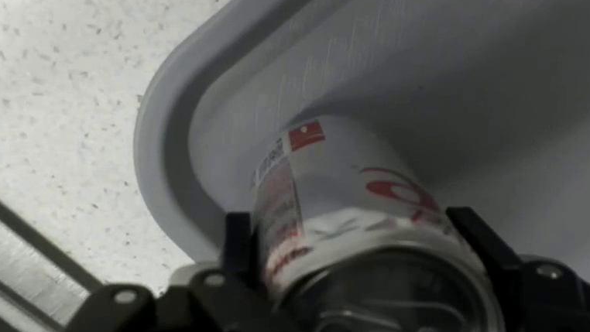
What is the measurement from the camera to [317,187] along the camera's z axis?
15.5 cm

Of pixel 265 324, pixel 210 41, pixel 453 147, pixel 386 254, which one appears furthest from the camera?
pixel 453 147

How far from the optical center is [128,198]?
0.23 metres

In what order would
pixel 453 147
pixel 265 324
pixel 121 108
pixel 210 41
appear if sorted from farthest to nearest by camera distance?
pixel 453 147 → pixel 121 108 → pixel 210 41 → pixel 265 324

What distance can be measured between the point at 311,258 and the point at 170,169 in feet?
0.34

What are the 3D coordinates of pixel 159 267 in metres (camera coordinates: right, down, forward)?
(-0.061, 0.045, 0.247)

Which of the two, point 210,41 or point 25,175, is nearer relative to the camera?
point 210,41

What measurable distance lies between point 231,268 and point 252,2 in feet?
0.33

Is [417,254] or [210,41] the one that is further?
[210,41]

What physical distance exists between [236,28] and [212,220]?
80 millimetres

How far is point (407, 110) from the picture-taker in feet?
0.76

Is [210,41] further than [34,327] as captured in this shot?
No

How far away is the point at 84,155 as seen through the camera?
22.1cm

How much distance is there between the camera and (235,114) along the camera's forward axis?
0.22 metres

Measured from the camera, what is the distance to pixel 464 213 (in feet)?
0.54

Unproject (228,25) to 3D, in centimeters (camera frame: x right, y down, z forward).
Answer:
(-2.3, -4.8, 19.4)

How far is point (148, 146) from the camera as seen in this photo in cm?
20.5

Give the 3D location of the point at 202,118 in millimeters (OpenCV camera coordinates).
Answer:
(-36, -18, 219)

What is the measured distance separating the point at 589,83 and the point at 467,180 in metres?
0.06

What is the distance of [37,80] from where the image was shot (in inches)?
8.12

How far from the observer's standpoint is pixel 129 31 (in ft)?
0.67

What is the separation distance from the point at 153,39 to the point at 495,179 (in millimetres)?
154

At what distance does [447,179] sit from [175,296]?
0.16 metres
